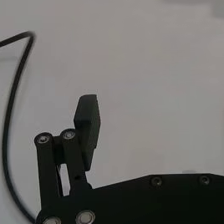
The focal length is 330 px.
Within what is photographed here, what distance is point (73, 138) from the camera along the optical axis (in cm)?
16.0

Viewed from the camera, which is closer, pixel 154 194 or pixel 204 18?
pixel 154 194

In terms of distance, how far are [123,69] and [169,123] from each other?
0.079 m

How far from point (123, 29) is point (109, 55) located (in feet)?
0.124

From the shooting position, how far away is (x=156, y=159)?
28.1 cm

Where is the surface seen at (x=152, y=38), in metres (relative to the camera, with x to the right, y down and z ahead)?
(0.044, -0.080, 0.350)

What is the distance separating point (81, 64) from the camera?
359 millimetres

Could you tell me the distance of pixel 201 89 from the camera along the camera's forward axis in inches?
12.03

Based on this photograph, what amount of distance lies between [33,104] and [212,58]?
0.189 m

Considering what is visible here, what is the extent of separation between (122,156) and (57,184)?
0.151 metres

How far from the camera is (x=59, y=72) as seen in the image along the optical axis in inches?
14.30

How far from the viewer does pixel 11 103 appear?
0.352m

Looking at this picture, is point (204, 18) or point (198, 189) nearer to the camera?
point (198, 189)

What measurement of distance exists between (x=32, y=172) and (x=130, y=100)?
0.358 feet

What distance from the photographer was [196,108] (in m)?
0.297

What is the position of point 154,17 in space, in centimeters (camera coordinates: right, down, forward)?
(4.8, -10.6, 36.3)

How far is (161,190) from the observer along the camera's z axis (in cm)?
11.6

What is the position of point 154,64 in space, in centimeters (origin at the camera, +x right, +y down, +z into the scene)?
(4.3, -4.8, 33.3)

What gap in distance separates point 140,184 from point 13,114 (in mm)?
257

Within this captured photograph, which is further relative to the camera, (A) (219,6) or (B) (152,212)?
(A) (219,6)

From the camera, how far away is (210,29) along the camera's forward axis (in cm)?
33.8
